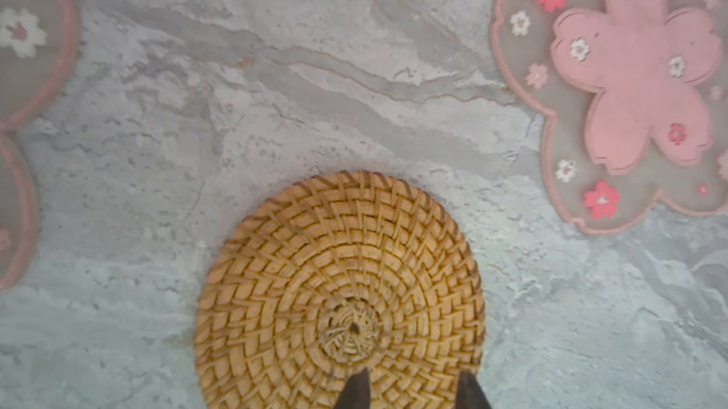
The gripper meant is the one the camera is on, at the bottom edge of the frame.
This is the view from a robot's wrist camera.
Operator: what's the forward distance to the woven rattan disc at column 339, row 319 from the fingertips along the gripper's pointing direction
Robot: about 4.2 cm
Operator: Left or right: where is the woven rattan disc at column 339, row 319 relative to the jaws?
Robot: left
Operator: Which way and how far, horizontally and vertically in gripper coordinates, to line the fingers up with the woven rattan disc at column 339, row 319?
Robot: left by 2.8 cm; down by 2.1 cm
